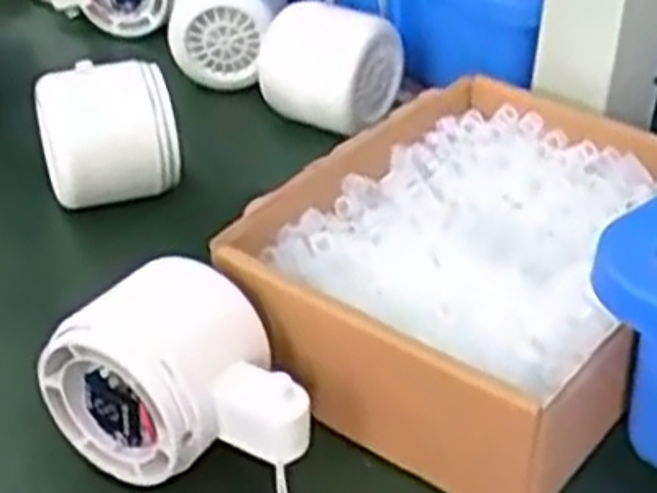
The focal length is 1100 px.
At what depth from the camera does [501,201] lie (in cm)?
43.6

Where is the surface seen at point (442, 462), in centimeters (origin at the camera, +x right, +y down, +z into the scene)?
(3.6, 6.8, 34.6)

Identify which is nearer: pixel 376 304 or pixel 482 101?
pixel 376 304

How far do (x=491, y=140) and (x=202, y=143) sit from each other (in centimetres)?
16.7

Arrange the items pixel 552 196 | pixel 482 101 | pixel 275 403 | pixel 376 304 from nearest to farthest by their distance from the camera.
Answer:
pixel 275 403
pixel 376 304
pixel 552 196
pixel 482 101

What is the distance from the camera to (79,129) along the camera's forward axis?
19.01 inches

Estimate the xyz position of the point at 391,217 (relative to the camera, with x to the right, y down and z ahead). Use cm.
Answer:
(2.4, -1.1, 41.3)

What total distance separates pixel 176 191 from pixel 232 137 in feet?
0.249

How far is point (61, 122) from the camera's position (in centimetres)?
48.1

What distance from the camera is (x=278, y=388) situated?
1.083 feet

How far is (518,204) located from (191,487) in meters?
0.171

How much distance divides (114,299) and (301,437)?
7.6 centimetres

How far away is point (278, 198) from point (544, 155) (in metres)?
0.116

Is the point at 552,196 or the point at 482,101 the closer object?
the point at 552,196

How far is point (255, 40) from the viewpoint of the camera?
0.564 meters

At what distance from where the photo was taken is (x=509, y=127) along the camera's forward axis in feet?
1.509

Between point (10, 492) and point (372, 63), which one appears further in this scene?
point (372, 63)

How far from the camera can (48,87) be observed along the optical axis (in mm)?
488

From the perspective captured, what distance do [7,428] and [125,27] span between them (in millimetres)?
336

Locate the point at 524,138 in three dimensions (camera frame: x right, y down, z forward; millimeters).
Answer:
(81, -44, 451)

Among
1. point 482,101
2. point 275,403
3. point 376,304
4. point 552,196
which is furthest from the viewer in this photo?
point 482,101

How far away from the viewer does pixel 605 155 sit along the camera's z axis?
0.441 meters

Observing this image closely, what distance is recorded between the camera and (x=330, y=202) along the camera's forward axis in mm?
419
